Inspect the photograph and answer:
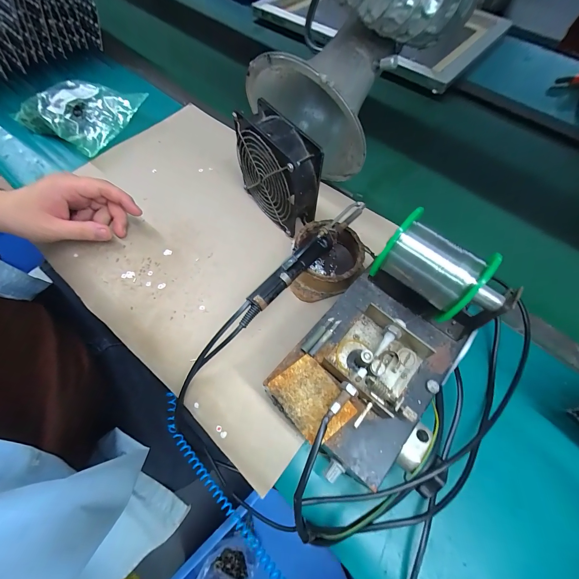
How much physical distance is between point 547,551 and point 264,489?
0.835ft

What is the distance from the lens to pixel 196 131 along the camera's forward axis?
18.96 inches

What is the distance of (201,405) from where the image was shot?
0.940 ft

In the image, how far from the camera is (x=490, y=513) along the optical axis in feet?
0.843

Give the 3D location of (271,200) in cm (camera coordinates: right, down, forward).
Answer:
(-2.4, -11.5, 35.8)

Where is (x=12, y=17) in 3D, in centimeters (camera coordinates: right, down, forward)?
(-48.0, -47.2, 47.6)

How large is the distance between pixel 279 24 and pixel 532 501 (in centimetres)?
97.1

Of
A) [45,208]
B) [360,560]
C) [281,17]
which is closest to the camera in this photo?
[360,560]

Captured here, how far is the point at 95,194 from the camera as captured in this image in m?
0.333

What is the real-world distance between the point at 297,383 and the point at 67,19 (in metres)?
0.764

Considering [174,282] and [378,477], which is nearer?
[378,477]

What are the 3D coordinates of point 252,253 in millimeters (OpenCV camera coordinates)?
(-51, -50, 380)

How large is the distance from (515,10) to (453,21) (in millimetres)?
2046

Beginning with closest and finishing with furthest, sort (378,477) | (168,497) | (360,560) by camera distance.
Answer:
1. (378,477)
2. (360,560)
3. (168,497)

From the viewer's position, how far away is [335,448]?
0.207 m

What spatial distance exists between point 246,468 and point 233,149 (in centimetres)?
45.4

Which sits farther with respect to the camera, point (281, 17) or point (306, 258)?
point (281, 17)

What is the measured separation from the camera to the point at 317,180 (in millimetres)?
316

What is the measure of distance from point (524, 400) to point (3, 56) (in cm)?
93.7

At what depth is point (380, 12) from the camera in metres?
0.276

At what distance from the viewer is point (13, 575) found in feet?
0.552

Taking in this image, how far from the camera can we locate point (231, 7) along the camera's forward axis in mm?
785

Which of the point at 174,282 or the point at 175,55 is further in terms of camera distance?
the point at 175,55
